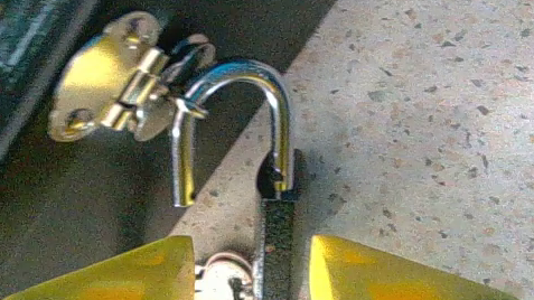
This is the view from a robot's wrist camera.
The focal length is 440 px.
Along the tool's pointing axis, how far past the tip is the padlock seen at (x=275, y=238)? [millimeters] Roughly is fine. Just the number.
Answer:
15
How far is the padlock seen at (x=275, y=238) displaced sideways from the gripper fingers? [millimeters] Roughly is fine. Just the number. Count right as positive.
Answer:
6
